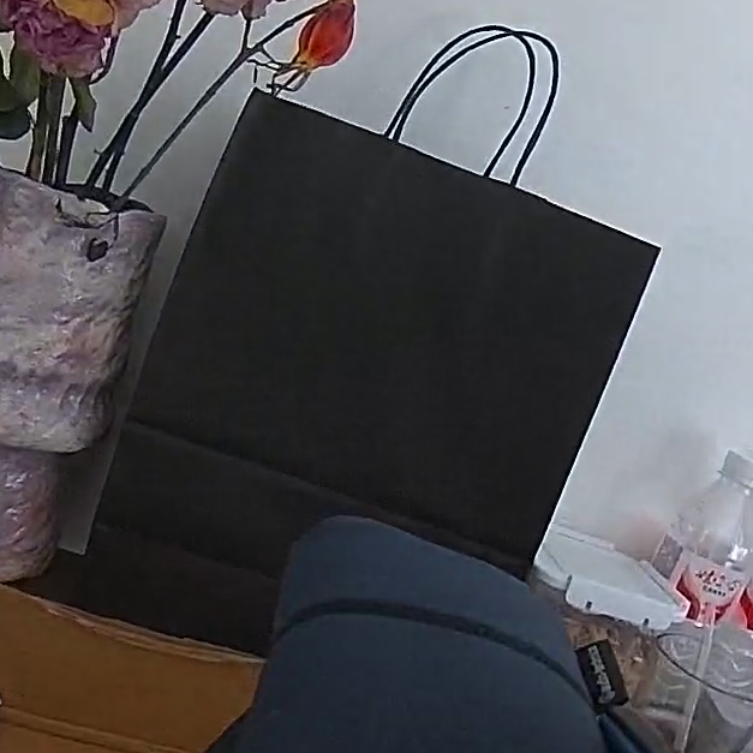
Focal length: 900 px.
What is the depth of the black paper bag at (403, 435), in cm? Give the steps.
Real size ≈ 24.9 cm
Edges: (153, 340), (557, 495)
Size in the image = √((557 − 153)² + (495 − 340)²) = 433 px
Depth = focal length × real size / size in the image = 900 × 24.9 / 433 = 51.8 cm
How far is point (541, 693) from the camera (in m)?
0.132
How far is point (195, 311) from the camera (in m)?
0.476
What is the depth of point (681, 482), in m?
0.667
